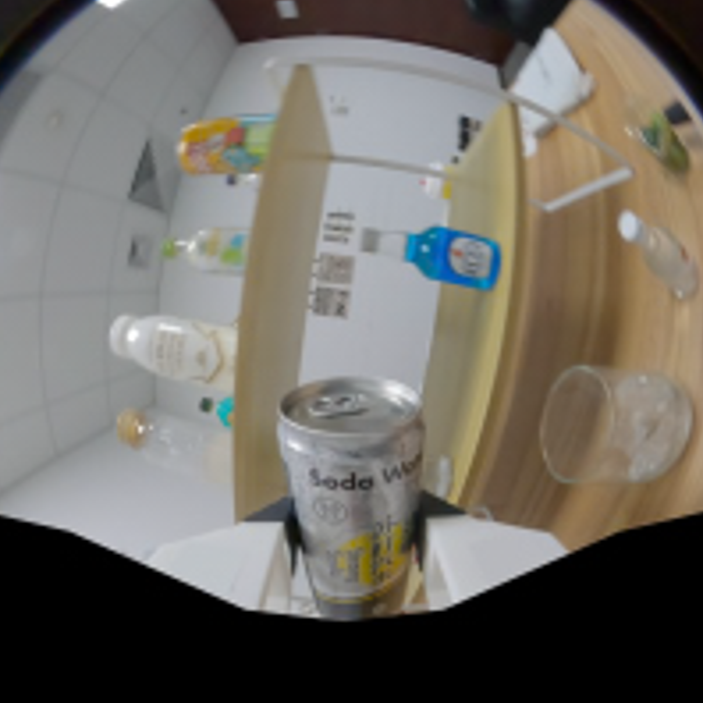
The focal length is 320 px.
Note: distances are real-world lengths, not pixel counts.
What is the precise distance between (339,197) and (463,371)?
6.481ft

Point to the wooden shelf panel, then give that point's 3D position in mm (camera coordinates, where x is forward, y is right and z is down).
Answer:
(285,282), at (250, -55, -58)

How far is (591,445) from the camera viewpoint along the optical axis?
15.0cm

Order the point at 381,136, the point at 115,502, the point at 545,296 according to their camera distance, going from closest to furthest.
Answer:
the point at 545,296
the point at 115,502
the point at 381,136

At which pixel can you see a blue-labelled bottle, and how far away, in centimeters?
(452, 257), 19.3 centimeters

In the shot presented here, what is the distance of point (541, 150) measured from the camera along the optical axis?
34.4 centimetres

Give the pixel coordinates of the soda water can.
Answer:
(349,495)

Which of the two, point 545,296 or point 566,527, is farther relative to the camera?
point 545,296

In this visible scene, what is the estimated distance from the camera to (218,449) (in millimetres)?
236

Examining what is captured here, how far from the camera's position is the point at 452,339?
0.293m

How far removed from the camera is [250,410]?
8.16 inches

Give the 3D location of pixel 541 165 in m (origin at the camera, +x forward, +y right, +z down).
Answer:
(0.354, 0.306, -0.294)

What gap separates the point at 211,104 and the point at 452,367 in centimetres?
294.5

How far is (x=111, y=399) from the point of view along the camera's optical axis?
1649 millimetres

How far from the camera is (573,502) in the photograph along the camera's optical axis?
0.755ft

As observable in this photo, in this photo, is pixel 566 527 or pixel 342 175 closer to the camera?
pixel 566 527

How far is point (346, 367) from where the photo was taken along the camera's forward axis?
6.863 ft

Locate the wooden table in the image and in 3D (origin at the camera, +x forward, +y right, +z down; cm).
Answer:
(569, 300), at (30.7, 26.8, -6.1)

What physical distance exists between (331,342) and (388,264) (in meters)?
0.641

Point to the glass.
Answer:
[619,424]

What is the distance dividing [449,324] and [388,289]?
173.3cm

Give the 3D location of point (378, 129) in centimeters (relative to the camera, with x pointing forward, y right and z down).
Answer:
(181.3, 20.3, -159.9)
